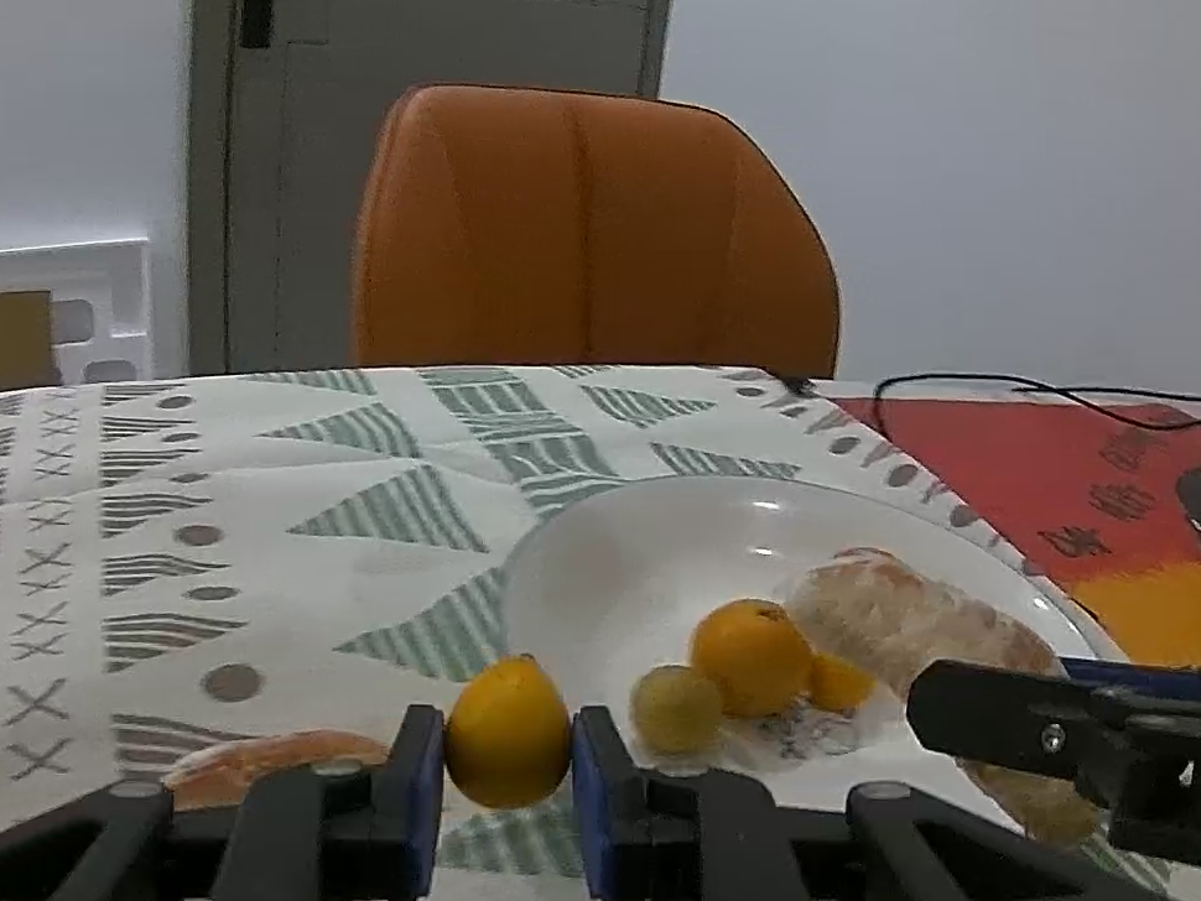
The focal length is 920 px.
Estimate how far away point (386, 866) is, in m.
0.096
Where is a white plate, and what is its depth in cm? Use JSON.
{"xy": [609, 551], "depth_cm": 32.3}
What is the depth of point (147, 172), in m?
1.470
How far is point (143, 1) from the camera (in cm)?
131.9
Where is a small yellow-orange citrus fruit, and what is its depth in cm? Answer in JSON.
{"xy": [507, 733], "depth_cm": 14.4}
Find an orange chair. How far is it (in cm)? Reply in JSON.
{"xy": [591, 229], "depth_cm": 81.6}
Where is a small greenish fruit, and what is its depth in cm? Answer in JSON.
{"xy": [677, 708], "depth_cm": 25.8}
